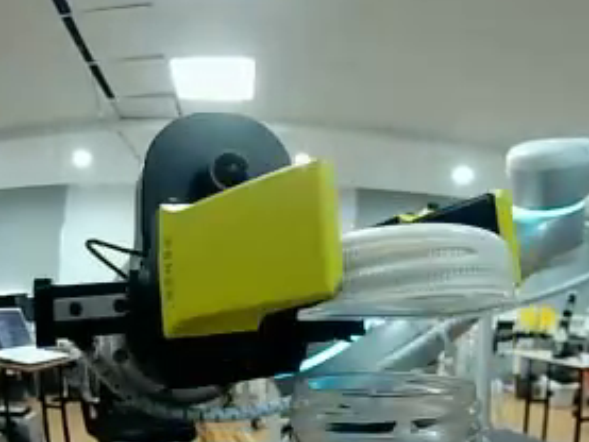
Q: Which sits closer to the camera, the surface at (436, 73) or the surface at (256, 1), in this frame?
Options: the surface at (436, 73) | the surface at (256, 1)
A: the surface at (256, 1)
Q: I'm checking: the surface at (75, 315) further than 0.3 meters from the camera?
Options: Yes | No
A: No
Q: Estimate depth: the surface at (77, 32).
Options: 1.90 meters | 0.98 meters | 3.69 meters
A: 1.90 meters
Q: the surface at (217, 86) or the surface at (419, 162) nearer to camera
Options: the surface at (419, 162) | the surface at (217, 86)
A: the surface at (217, 86)
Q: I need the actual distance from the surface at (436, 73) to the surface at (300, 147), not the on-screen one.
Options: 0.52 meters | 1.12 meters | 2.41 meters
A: 1.12 meters
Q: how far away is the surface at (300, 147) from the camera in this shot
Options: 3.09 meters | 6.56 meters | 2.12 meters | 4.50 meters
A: 3.09 meters
